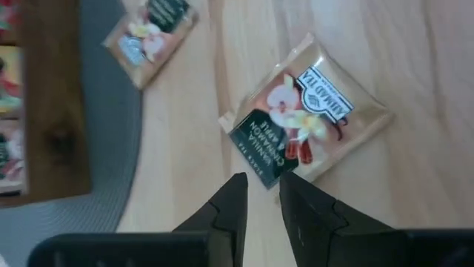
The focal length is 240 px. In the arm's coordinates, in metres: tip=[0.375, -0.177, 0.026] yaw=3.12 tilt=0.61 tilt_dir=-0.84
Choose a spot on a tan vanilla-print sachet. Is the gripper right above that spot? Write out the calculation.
Tan vanilla-print sachet: pixel (307, 111)
Where the gripper would land: (280, 173)
Offset right in the image ≈ 0.016 m
Offset up in the image ≈ 0.034 m
Image right, in the arm's axes = (cos(yaw), sin(yaw)) = (cos(3.12), sin(3.12)) = (-1.000, 0.022)
Image up, in the arm's axes = (-sin(yaw), cos(yaw)) = (-0.022, -1.000)
Move = offset right × image right + offset up × image up = 0.016 × (-1.000, 0.022) + 0.034 × (-0.022, -1.000) = (-0.017, -0.034) m
Target = tip + move = (0.375, -0.177) + (-0.017, -0.034) = (0.358, -0.211) m
Distance to move = √((-0.017)² + (-0.034)²) = 0.038 m
Lined up (within 0.02 m)? 0.038 ≥ 0.02, so no
